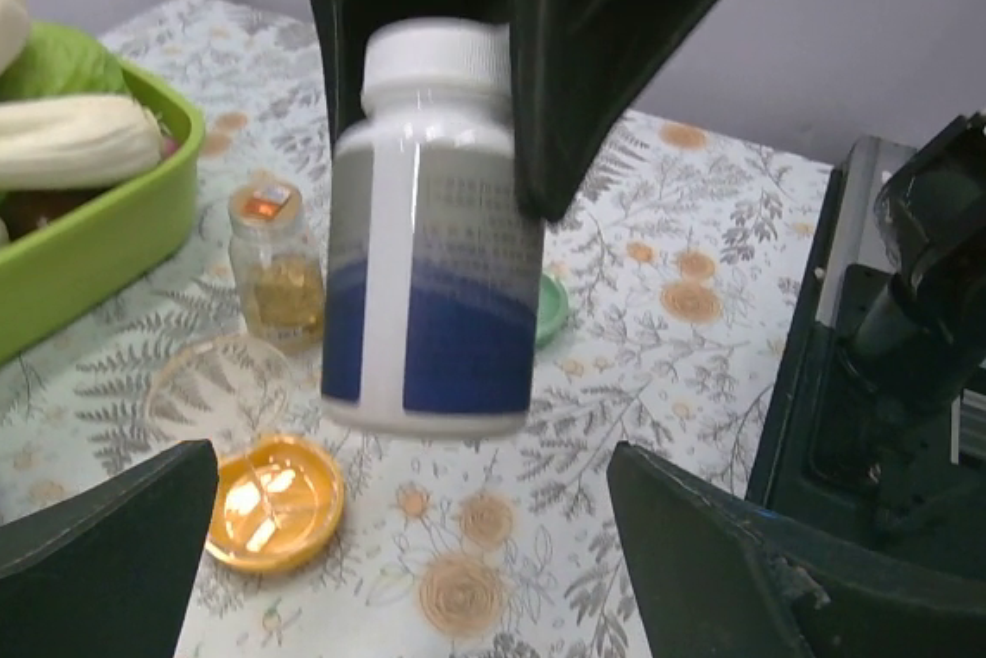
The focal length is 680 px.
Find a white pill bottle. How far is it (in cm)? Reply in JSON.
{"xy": [436, 251], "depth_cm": 13.7}
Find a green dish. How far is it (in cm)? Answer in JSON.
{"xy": [555, 297], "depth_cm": 42.9}
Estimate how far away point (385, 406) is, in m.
0.142
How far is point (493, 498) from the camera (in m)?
0.354
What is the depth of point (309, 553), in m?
0.319
